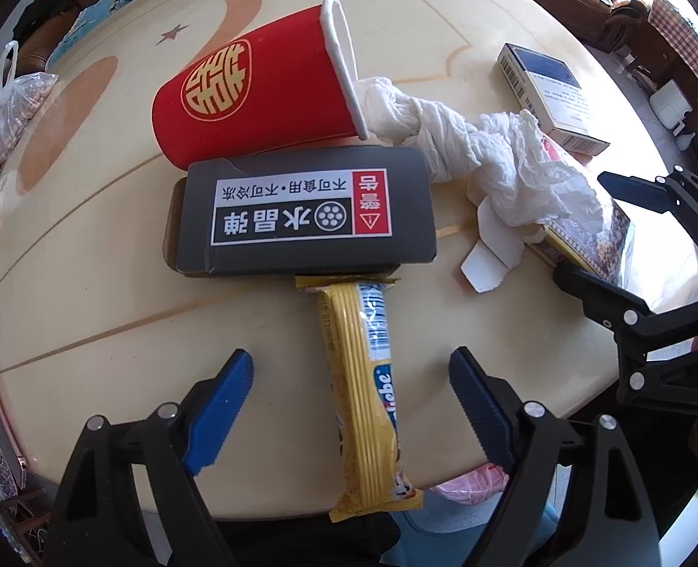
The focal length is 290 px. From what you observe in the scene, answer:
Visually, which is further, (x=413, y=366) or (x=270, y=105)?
(x=413, y=366)

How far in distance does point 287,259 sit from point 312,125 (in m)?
0.049

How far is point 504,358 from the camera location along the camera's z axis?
4.68 inches

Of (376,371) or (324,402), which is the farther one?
(324,402)

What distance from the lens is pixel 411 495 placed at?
3.46 inches

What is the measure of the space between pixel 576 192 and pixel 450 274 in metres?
0.077

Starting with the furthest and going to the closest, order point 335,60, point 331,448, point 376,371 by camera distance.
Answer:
point 331,448 > point 376,371 > point 335,60

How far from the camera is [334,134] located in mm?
98

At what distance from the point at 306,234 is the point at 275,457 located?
10.1 cm

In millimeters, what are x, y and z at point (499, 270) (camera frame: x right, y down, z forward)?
(72, -6, 124)

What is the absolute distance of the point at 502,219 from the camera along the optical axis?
119 mm

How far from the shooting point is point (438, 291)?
124 mm

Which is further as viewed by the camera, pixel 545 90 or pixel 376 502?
pixel 545 90

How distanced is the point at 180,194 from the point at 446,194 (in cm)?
12.3

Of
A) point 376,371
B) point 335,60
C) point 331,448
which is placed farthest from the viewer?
point 331,448

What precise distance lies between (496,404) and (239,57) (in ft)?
0.456

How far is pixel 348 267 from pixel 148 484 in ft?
0.580

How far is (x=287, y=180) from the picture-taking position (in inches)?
4.06

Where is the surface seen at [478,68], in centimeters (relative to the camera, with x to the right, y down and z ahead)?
(9.1, -15.2, 14.6)

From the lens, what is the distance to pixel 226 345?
0.399 ft

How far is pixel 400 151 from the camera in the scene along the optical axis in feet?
0.341

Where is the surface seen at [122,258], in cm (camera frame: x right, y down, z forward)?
(-13.1, -1.4, 12.9)

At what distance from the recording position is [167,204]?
0.133 meters
